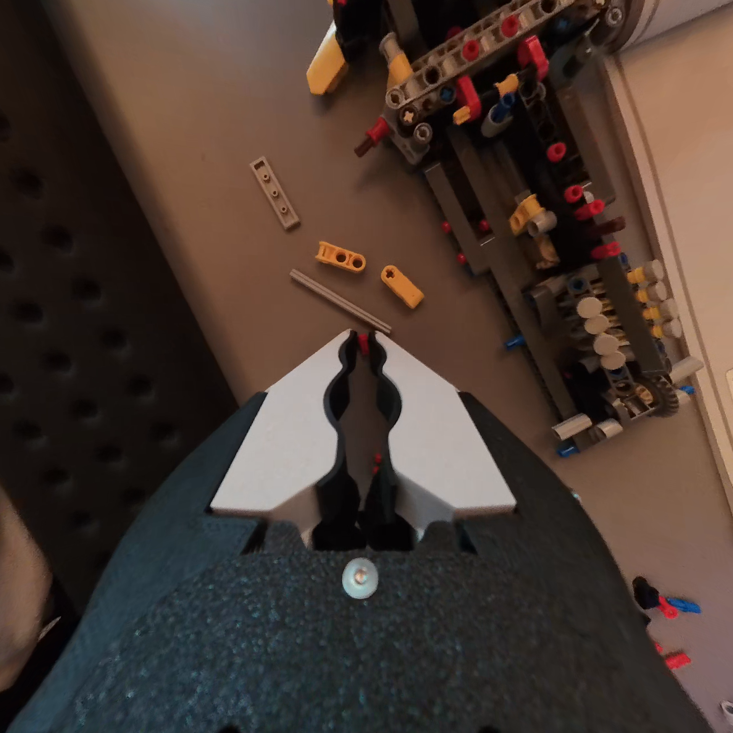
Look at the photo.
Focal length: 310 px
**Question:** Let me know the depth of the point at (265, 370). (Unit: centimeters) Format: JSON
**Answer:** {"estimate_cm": 15.5}

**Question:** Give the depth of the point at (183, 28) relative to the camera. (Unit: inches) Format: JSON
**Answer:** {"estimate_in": 5.3}

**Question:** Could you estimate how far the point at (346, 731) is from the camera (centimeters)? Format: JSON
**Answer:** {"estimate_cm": 3.6}

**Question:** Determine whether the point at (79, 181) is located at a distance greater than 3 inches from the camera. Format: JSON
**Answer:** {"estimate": true}

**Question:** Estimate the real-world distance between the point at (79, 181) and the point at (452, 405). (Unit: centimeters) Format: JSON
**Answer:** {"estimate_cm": 16.7}

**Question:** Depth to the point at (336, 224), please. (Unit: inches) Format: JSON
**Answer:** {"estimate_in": 5.8}

